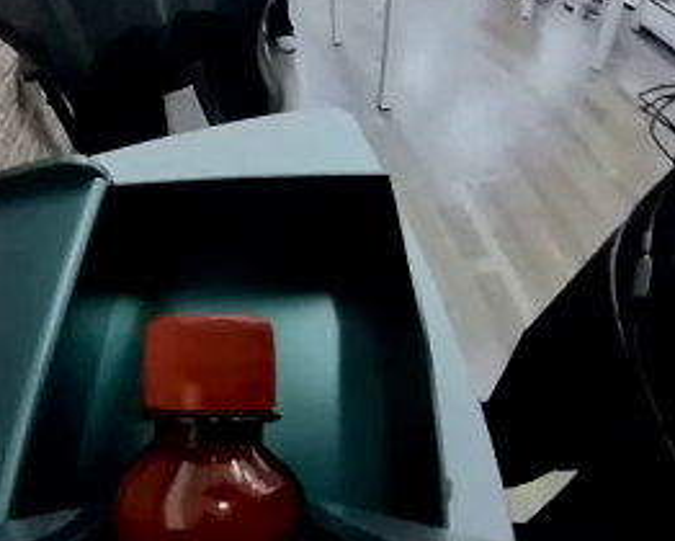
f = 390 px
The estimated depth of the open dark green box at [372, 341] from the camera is 18.2cm.
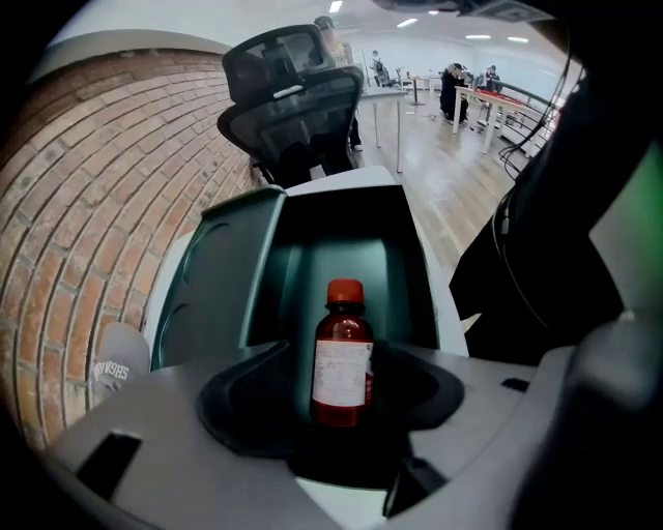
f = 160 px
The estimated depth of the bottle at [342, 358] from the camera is 7.9cm.
